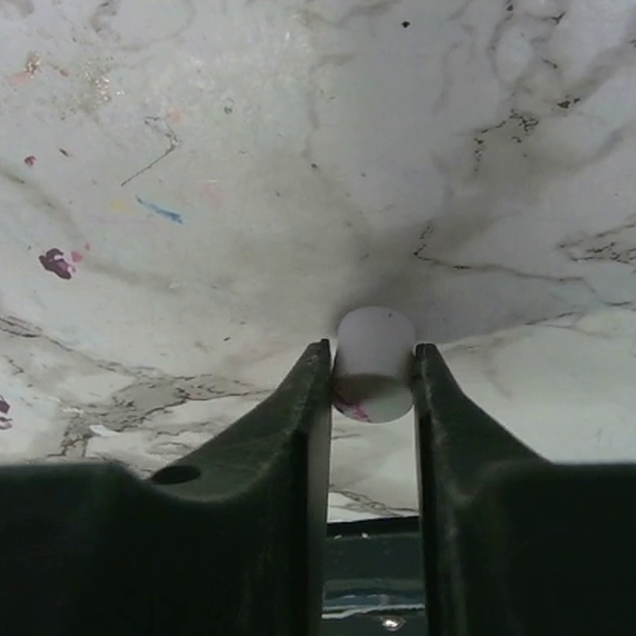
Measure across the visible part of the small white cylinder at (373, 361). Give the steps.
Real size ≈ 2.7 cm
Edges: (371, 421), (376, 307)
Size in pixels = sqrt((376 - 371)^2 + (421 - 307)^2) = 114 px
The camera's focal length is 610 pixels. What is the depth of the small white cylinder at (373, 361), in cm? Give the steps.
Depth = focal length * real size / size in pixels = 610 * 2.7 / 114 = 14.4 cm
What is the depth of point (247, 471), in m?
0.073
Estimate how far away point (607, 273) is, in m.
0.136
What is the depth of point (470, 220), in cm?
12.9
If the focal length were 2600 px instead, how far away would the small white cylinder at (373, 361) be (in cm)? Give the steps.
Depth = focal length * real size / size in pixels = 2600 * 2.7 / 114 = 61.6 cm
